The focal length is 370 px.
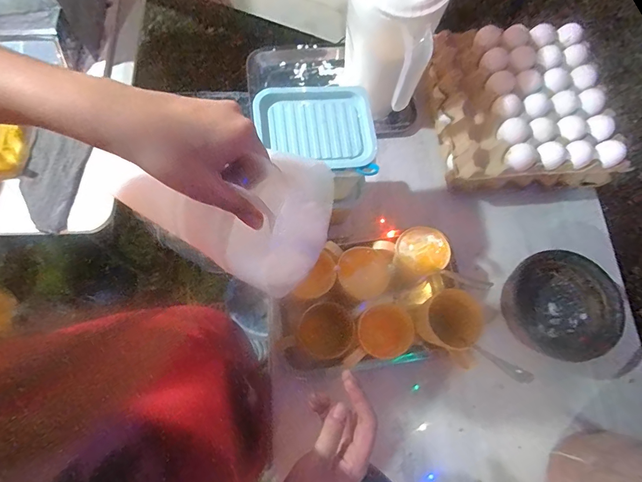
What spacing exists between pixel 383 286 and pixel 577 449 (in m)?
0.338

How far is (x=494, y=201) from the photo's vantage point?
0.693 meters

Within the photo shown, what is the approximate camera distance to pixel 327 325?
53.9 cm

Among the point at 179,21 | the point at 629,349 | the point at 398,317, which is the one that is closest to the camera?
the point at 398,317

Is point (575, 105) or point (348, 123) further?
point (575, 105)

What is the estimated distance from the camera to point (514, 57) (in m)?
0.676

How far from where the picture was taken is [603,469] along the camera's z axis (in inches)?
18.35

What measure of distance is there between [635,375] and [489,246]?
28.6 cm

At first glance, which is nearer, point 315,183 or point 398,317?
point 315,183

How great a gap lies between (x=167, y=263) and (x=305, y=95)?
101.4cm

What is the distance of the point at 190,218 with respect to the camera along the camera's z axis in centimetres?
33.4

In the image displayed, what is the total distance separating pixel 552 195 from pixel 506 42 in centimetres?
28.1

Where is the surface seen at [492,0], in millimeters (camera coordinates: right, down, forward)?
(957, -1348, 2179)

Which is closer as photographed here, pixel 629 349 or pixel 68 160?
pixel 629 349

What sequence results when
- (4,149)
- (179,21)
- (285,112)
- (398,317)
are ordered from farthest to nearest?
(179,21), (4,149), (398,317), (285,112)

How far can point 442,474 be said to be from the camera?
54.6 centimetres

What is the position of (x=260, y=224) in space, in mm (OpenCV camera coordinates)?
(-50, -13, 297)

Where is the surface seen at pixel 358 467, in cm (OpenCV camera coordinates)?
(3.2, 20.0, 32.3)

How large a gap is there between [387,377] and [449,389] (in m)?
0.099

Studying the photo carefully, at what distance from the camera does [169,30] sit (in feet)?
5.922

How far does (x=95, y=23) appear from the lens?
788 millimetres

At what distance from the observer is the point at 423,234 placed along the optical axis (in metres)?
0.571

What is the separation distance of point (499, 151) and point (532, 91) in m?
0.133
